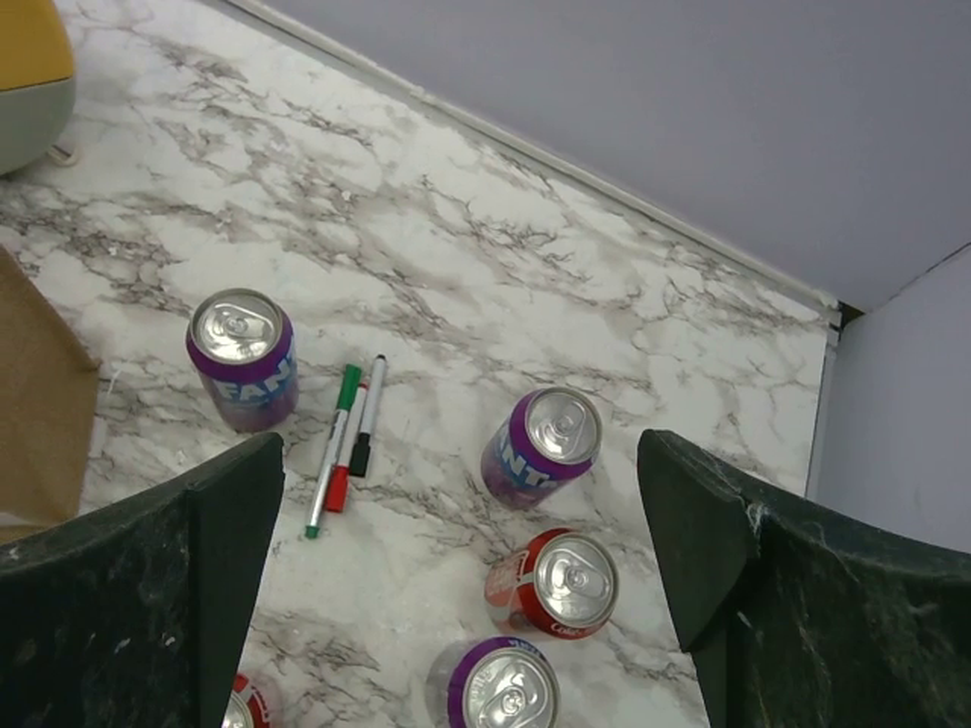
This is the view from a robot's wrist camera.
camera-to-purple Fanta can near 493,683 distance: 31.8 centimeters.
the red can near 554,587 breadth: 6.0 centimeters.
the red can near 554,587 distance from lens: 34.7 centimeters.
